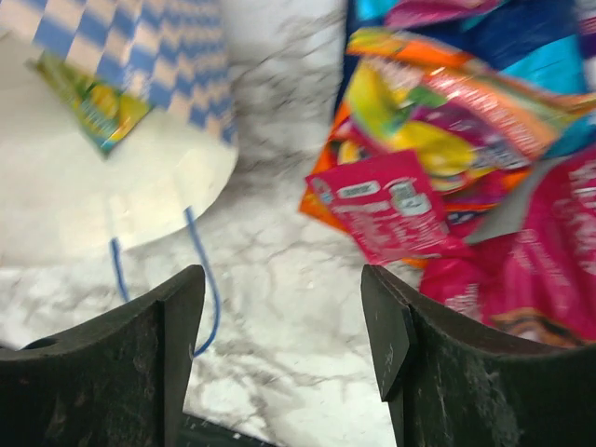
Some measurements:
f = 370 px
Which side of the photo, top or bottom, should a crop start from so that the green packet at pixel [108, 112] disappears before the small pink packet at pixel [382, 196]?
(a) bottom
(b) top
b
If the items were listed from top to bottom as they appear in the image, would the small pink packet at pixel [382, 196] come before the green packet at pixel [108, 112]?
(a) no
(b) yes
a
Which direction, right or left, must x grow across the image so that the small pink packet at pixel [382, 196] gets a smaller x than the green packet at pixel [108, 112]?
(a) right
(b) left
b
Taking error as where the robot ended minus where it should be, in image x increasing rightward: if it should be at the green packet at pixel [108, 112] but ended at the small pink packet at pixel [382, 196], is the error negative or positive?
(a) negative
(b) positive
b
